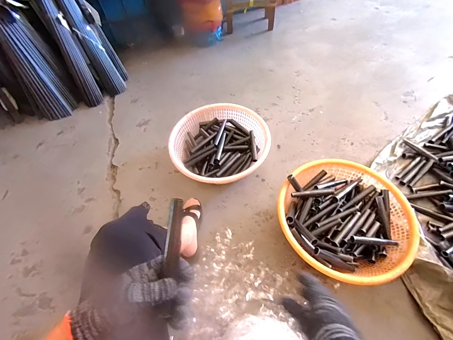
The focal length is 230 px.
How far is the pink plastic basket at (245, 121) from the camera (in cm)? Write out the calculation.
Opposite edges: (167, 143), (271, 143)
Real span ≈ 45.1 cm
Apparent span = 271 − 167 = 104 px
Distance = focal length × real span / apparent span = 230 × 45.1 / 104 = 99.7 cm
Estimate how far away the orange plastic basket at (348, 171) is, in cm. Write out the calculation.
Opposite edges: (279, 221), (418, 221)
Real span ≈ 46.9 cm
Apparent span = 418 − 279 = 139 px
Distance = focal length × real span / apparent span = 230 × 46.9 / 139 = 77.6 cm
